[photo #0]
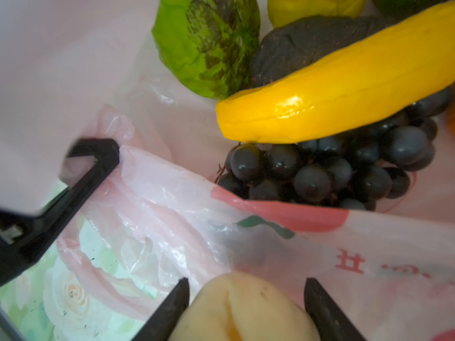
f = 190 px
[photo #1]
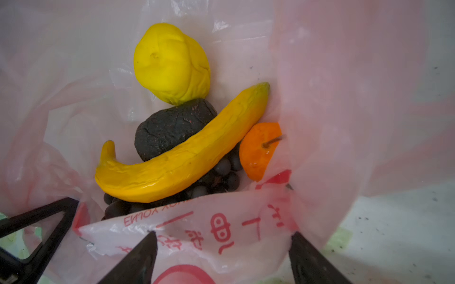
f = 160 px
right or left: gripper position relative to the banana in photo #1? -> right
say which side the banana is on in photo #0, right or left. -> right
